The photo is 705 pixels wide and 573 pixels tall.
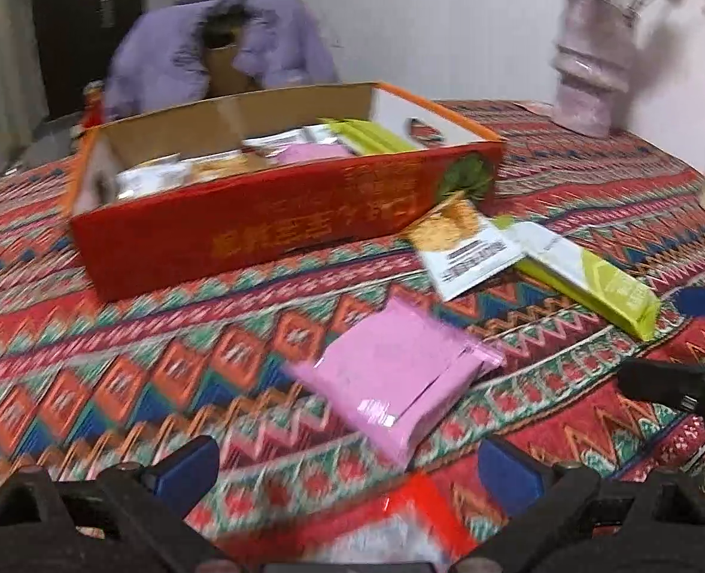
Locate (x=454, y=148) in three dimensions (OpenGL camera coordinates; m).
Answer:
(0.075, 0.104, -0.316)

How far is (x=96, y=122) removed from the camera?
49.08 inches

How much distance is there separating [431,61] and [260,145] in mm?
962

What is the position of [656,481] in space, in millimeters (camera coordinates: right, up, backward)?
(67, -41, -74)

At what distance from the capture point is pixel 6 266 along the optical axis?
30.7cm

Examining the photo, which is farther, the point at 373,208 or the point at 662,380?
the point at 373,208

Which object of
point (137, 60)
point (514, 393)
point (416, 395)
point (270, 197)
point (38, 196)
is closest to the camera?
point (416, 395)

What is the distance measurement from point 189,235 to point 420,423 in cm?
18.1

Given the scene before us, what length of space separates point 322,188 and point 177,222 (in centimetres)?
9.6

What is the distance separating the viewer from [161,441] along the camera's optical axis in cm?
19.2

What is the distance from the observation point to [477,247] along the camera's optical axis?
0.29 m

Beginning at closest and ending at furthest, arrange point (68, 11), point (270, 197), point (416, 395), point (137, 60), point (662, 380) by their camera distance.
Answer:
point (662, 380), point (416, 395), point (270, 197), point (137, 60), point (68, 11)

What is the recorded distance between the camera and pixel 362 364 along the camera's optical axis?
0.21 metres

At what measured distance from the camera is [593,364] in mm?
241

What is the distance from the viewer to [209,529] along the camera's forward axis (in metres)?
0.16

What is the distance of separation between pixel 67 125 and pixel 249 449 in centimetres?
436.0

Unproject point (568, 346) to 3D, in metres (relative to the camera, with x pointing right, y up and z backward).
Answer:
(0.134, -0.035, -0.253)

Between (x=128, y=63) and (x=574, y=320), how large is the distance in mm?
1192

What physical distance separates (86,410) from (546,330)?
0.28m

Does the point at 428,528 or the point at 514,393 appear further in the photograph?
the point at 514,393

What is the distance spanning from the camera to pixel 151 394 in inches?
8.42

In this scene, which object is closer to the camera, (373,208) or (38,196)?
(373,208)

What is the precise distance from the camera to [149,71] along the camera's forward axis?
98.1cm
